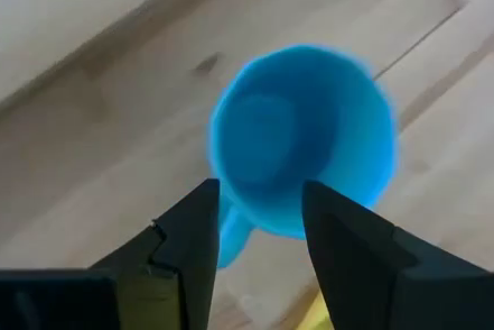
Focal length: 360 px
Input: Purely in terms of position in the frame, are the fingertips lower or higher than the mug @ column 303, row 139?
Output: lower
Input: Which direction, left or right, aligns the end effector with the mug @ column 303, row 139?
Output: right
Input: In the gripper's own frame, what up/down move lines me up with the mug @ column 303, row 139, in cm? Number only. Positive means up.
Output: -3.1
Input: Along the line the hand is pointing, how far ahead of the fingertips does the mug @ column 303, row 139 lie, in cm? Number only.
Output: 12.8
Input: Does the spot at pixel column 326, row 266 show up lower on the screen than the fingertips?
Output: yes
